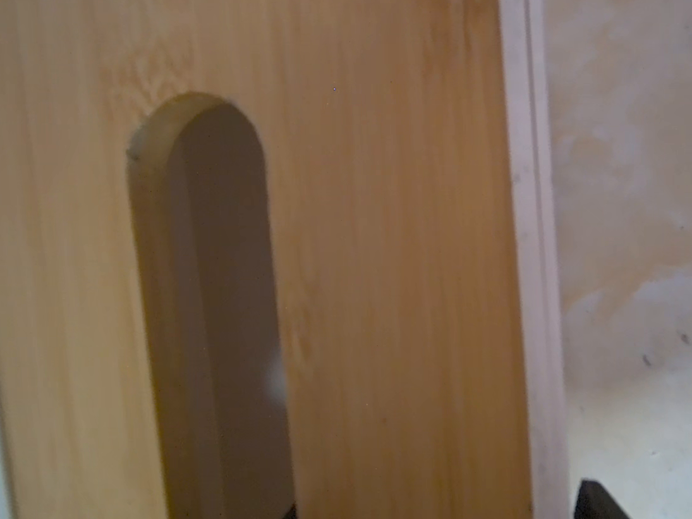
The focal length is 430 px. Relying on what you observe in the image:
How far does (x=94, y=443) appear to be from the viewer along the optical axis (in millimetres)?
105

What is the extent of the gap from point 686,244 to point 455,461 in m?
0.08

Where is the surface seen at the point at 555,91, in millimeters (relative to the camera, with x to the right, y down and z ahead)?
(58, -44, 109)

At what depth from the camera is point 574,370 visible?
109 millimetres

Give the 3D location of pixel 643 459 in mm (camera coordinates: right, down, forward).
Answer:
(82, 52, 101)

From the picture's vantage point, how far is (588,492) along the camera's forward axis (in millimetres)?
81

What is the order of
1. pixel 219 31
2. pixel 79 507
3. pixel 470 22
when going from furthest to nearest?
pixel 79 507
pixel 219 31
pixel 470 22

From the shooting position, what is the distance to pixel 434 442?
0.07 meters

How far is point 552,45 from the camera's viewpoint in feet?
0.36

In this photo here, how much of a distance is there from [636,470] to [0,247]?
16.4 centimetres

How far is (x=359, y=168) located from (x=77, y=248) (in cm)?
6.6

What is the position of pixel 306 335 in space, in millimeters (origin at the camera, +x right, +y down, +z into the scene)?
(-6, 13, 79)

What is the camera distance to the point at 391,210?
71 millimetres

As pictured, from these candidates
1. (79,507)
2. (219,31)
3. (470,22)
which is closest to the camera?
(470,22)

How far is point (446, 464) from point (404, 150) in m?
0.05

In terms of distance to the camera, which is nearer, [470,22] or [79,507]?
[470,22]

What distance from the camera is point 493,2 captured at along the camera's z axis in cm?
6.3

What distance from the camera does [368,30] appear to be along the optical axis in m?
0.07

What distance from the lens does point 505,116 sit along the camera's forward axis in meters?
0.06

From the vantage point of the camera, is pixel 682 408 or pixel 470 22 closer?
pixel 470 22

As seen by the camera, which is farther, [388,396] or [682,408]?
[682,408]

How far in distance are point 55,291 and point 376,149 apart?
0.08 meters
